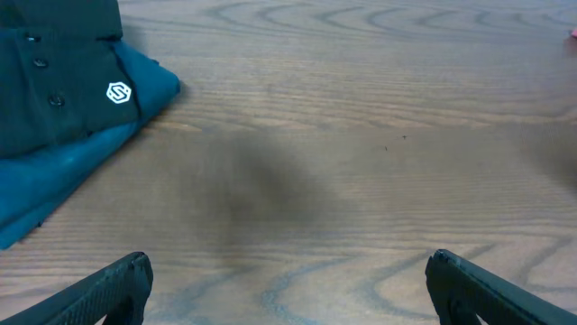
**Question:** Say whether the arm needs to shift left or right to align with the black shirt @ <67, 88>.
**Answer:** left

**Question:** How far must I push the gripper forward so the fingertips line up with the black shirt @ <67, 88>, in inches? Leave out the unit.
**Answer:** 8.6

